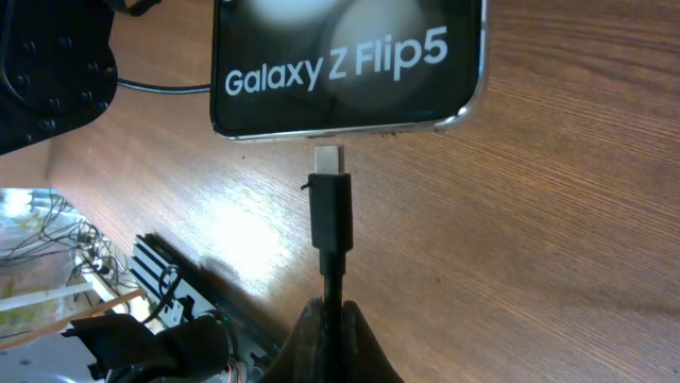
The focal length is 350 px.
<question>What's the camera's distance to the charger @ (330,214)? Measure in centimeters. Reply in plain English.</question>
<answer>Approximately 9 cm.</answer>
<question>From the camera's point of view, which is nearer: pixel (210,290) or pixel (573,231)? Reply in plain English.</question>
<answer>The nearer one is pixel (573,231).</answer>
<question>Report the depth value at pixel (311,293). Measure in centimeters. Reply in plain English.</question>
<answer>I'd say 35 cm.</answer>
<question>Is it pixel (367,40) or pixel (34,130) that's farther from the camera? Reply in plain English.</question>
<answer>Probably pixel (34,130).</answer>
